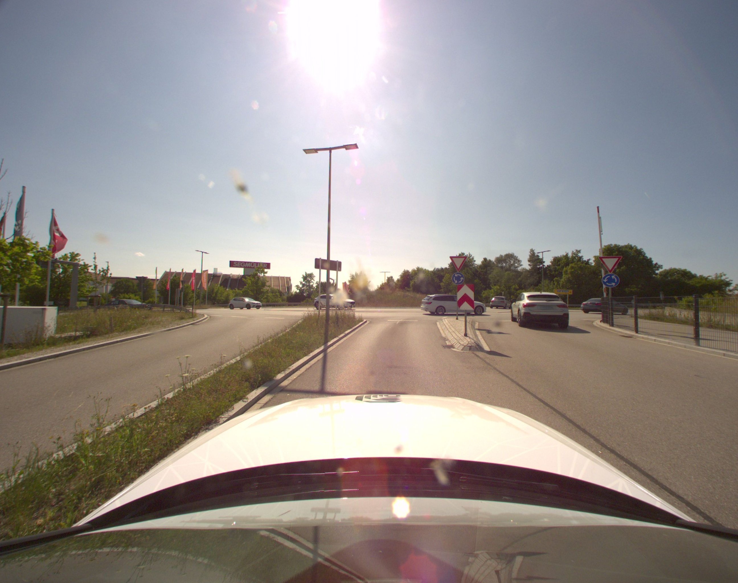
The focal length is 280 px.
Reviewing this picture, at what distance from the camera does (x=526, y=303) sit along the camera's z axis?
462 inches

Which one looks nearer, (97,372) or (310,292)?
(97,372)

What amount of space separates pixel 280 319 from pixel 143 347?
7.73 m

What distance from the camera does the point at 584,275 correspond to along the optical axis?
49744 mm

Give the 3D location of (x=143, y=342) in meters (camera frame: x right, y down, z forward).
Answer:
(-7.13, 1.62, 8.54)

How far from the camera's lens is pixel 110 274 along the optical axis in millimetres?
21816

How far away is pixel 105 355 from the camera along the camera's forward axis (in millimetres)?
6826

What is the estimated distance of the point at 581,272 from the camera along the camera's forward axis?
4959cm

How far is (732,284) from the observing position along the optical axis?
49.4m

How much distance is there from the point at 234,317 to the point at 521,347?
654 inches

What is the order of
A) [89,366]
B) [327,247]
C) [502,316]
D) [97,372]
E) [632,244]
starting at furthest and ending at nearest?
[632,244] → [502,316] → [327,247] → [89,366] → [97,372]

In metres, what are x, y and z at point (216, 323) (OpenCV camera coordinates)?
(-7.83, 1.65, 13.75)

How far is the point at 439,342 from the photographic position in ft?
27.3

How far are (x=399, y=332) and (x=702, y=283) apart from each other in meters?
69.1

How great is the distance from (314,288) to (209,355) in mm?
69120

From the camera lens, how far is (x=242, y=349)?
24.4 ft

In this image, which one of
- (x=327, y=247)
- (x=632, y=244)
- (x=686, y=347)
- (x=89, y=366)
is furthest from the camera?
(x=632, y=244)

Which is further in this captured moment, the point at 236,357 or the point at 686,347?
the point at 686,347

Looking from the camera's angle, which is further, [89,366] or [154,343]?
[154,343]

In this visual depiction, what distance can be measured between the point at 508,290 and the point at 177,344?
54609 mm

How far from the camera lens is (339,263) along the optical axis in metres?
14.2

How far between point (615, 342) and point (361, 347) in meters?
7.32

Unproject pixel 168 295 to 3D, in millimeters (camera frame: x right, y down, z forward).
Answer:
(-54405, 1339, 73133)
